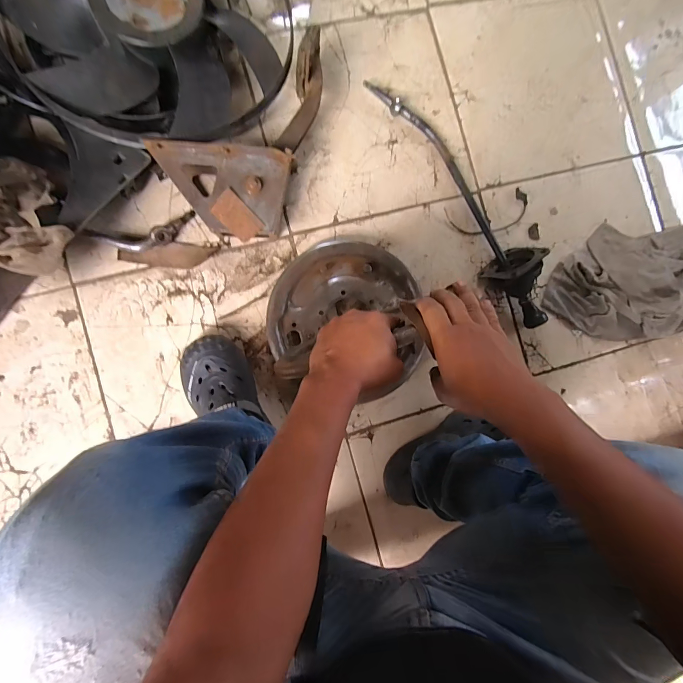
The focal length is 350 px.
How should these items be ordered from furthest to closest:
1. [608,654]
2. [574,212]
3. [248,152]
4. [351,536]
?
[574,212] > [351,536] > [248,152] > [608,654]

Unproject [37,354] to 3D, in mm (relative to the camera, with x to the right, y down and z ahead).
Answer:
(-521, 23, 594)

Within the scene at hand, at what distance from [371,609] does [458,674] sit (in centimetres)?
11.2

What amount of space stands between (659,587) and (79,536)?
1.198 ft

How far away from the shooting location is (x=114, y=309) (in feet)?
2.04

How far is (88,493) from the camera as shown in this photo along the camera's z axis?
213mm

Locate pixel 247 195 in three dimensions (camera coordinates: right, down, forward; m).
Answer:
(-0.160, -0.250, 0.595)

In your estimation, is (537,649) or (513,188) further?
(513,188)

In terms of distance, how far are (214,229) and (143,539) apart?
0.52 metres

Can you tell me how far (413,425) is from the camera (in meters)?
0.68

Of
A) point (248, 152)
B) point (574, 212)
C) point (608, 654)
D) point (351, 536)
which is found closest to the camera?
point (608, 654)

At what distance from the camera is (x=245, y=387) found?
0.61m

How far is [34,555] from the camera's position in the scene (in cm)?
18.6

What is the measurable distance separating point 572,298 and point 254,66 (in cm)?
74.4

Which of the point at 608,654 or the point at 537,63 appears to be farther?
the point at 537,63

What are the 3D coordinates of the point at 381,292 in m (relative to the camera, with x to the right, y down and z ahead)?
(0.076, -0.095, 0.666)

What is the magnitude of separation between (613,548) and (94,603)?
335 mm

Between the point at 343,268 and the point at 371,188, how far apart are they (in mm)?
180

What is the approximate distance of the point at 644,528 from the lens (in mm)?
237

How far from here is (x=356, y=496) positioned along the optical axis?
26.14 inches

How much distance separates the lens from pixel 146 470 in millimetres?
254

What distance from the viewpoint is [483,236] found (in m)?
0.71

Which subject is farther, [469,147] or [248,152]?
[469,147]
